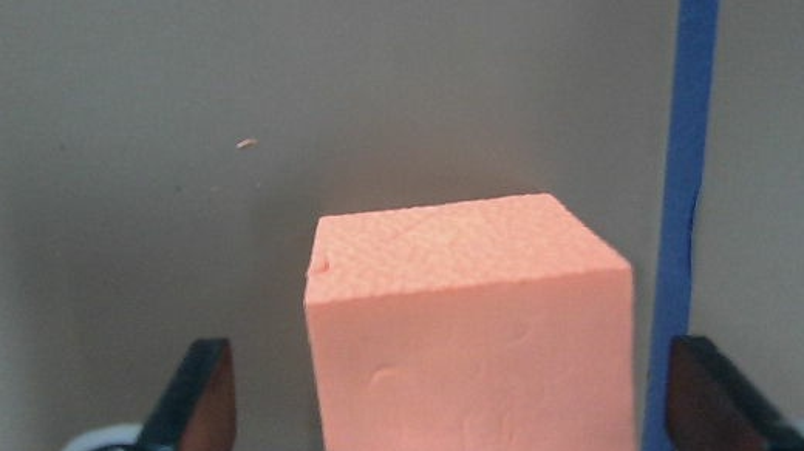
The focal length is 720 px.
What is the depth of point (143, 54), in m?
0.175
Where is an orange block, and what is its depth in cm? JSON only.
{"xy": [470, 323], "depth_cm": 12.7}
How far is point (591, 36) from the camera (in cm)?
18.0
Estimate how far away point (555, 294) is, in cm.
12.7
